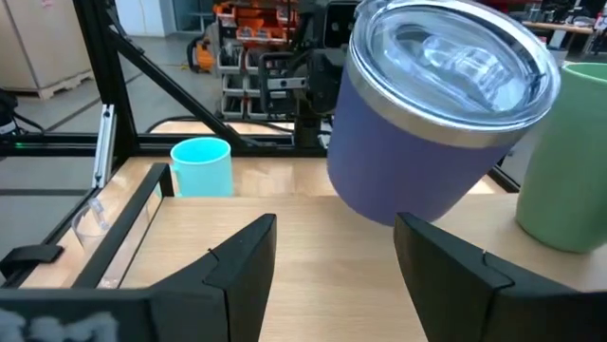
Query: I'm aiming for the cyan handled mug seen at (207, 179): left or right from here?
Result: left
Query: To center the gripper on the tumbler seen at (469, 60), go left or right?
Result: right
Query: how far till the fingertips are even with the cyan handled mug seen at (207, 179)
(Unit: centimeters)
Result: about 31.1 centimeters
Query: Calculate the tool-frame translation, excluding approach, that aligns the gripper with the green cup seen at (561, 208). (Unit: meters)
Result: right: 0.167 meters, then down: 0.042 meters
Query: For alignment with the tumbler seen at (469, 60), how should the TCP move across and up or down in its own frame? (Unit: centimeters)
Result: right: 7.8 centimeters, then up: 5.4 centimeters
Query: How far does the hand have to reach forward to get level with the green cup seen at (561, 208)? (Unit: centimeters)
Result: about 9.2 centimeters
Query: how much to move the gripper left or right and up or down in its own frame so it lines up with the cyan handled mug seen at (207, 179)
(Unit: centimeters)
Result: left: 15.0 centimeters, then down: 10.7 centimeters
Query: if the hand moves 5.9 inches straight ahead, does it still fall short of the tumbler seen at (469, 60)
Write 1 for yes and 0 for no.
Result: 0
